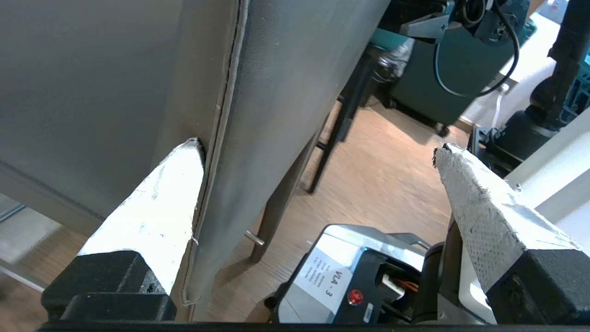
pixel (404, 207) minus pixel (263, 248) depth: 0.45 m.
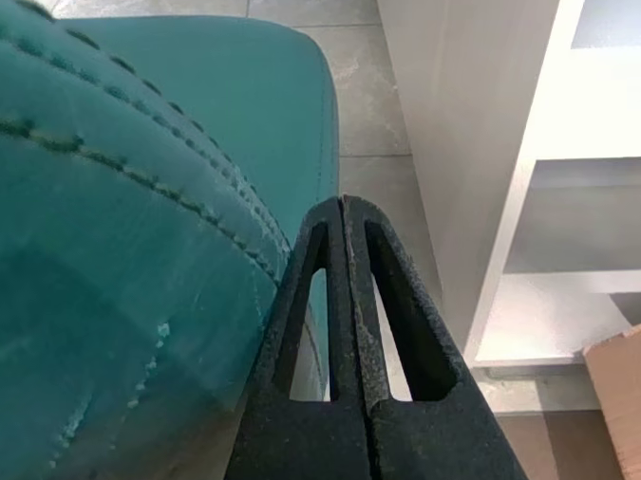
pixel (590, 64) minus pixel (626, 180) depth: -0.38 m.
